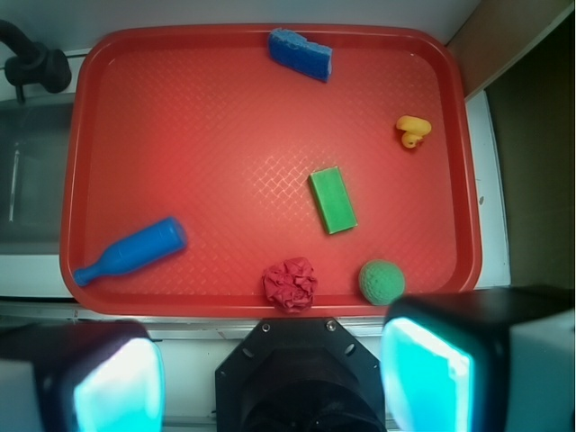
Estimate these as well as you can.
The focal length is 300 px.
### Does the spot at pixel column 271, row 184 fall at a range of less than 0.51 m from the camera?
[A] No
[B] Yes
[B] Yes

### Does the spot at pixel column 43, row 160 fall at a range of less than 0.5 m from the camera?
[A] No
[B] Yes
[B] Yes

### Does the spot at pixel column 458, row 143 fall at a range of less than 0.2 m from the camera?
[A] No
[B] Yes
[A] No

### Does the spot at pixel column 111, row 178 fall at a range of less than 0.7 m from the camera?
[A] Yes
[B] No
[A] Yes

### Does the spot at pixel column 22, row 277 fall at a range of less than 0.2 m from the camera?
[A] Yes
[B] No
[B] No

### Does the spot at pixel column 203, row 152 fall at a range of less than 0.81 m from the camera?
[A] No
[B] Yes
[B] Yes

